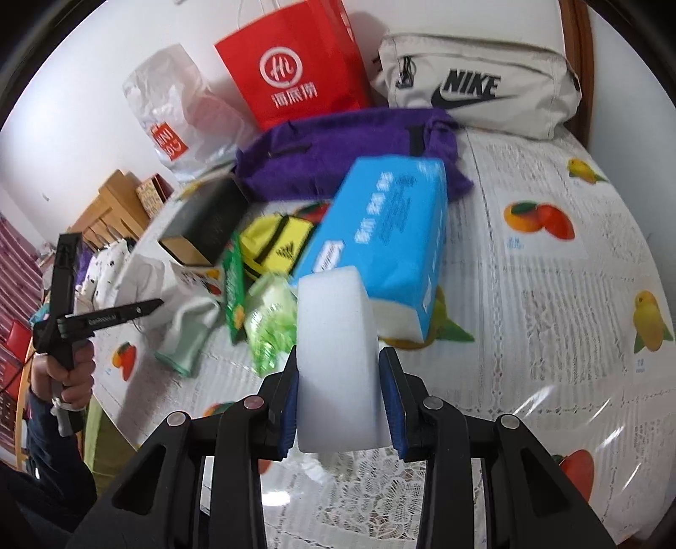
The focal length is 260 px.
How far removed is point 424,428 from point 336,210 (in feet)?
0.568

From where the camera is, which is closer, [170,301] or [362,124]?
[170,301]

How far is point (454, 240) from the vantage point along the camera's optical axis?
22.0 cm

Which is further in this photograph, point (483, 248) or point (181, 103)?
point (181, 103)

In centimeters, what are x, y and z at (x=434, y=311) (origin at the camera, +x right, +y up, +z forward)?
(7.0, -1.9, 19.0)

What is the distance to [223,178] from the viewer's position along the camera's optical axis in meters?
0.306

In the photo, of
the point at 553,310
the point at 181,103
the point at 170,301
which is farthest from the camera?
the point at 181,103

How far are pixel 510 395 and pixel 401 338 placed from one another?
90mm

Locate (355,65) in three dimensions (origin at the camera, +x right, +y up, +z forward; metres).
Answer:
(0.023, 0.411, 0.350)

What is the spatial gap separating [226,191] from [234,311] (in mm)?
181

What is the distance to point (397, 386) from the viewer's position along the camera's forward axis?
0.081 metres

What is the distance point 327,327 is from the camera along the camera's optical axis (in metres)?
0.101

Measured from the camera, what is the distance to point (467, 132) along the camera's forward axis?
320 mm

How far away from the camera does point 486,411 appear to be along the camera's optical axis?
137mm

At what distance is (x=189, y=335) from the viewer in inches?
9.48

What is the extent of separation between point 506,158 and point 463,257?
19.6 centimetres

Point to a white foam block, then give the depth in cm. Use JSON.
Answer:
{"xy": [338, 363], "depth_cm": 9.3}

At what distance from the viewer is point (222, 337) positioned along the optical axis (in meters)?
0.235
